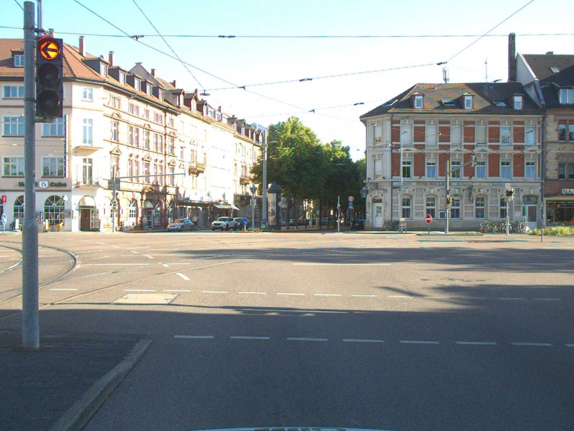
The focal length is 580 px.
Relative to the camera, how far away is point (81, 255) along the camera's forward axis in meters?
19.4

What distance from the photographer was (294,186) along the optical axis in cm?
7407

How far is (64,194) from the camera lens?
56468 mm

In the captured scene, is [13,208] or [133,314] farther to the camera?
[13,208]

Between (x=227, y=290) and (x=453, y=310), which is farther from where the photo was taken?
(x=227, y=290)

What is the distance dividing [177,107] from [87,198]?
23.4 m

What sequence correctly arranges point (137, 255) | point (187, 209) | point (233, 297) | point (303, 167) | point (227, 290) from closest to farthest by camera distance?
point (233, 297) < point (227, 290) < point (137, 255) < point (303, 167) < point (187, 209)

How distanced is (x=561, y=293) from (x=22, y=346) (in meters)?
9.90

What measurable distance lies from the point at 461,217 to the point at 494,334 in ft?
175

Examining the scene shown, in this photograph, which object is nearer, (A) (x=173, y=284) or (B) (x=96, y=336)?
(B) (x=96, y=336)

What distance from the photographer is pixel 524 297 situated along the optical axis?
36.0 ft

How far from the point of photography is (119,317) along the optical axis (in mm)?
7770

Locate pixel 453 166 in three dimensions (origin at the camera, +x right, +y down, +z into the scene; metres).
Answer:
(16.80, -4.75, 58.85)

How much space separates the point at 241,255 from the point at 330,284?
7.66 meters

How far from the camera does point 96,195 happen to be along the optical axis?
57858mm

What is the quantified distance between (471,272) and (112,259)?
413 inches

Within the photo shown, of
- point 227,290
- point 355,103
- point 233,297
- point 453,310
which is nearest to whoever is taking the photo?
point 453,310

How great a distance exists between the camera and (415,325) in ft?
26.4

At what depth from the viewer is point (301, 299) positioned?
10.1 m

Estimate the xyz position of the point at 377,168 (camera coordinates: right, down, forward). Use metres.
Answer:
(9.24, -4.54, 59.59)

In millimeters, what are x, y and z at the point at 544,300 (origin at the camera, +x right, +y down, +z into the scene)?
(4648, 1471, 10639)

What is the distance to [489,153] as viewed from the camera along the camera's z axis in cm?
5870

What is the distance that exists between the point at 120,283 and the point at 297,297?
3.88m
